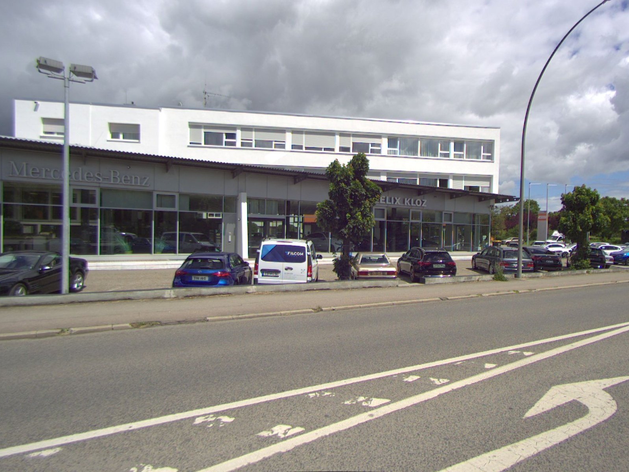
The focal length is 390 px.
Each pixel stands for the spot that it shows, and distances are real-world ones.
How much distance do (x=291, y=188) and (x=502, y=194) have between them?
19786mm

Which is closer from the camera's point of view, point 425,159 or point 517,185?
point 517,185

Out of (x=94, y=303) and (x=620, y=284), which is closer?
(x=94, y=303)

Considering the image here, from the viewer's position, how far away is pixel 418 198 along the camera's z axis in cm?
2911

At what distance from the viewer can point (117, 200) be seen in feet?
66.1

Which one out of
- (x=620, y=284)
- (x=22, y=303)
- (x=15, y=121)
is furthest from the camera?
(x=15, y=121)

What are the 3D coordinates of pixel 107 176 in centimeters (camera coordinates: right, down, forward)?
(-995, -276, 1934)

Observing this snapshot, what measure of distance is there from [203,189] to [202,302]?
14196 mm

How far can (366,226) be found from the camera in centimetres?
1372

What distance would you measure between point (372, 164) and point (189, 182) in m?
16.2

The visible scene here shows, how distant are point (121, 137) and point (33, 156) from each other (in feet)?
42.6

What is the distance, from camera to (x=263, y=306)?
8.04 m

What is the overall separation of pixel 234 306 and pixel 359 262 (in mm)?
7900

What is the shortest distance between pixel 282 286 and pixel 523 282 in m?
8.79

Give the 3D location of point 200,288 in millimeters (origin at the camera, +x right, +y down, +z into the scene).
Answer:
(-2749, 1212, 9554)

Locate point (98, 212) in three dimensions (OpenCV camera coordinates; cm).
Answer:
(-1082, -113, 2011)

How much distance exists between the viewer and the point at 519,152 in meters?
15.7

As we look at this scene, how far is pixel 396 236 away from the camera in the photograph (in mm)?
38188

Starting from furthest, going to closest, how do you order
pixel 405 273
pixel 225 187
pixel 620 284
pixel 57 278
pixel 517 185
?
pixel 225 187, pixel 405 273, pixel 517 185, pixel 620 284, pixel 57 278

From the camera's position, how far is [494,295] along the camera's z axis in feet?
34.7

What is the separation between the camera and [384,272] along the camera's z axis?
1530 centimetres

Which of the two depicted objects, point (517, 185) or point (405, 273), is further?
point (405, 273)

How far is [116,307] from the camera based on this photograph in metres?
7.77
